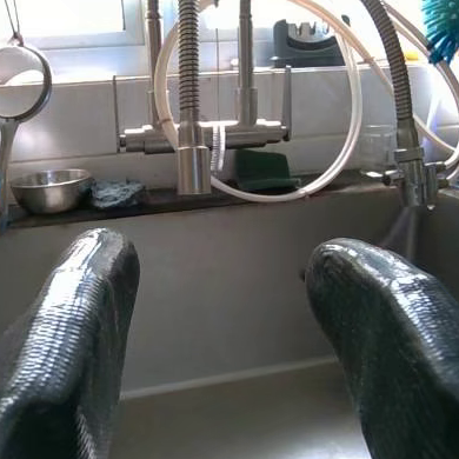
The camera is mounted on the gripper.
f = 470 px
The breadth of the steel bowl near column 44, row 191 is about 7.3 centimeters.
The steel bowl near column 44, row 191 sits 46.1 centimeters from the camera.
